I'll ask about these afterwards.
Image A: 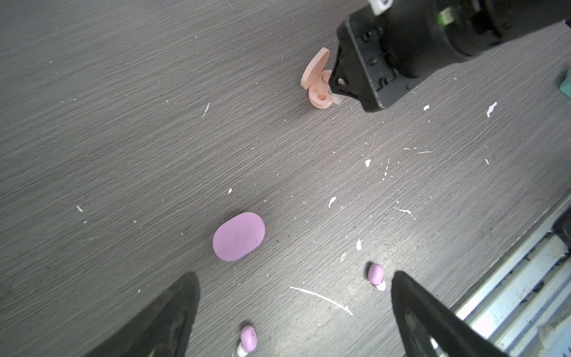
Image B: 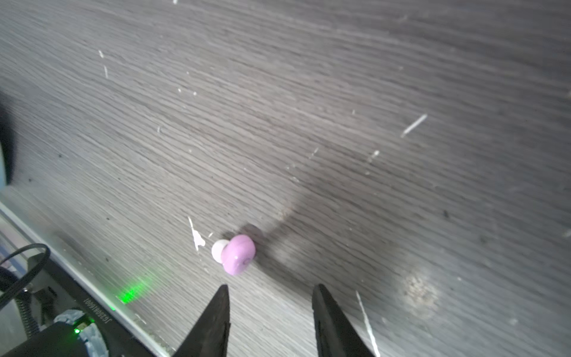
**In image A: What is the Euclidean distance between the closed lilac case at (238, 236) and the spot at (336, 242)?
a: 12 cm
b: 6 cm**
a

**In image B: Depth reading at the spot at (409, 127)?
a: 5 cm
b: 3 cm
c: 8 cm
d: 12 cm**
c

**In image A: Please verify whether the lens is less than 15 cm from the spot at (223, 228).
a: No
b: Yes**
a

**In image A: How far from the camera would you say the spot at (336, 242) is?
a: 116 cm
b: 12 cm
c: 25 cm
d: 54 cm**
c

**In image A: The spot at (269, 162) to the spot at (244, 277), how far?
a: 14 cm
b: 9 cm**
a

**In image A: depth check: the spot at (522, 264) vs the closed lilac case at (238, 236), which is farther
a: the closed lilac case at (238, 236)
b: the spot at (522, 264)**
b

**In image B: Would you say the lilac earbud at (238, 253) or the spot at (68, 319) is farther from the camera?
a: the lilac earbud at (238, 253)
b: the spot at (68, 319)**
b

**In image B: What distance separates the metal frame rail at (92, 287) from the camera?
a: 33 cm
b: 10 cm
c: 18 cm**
c

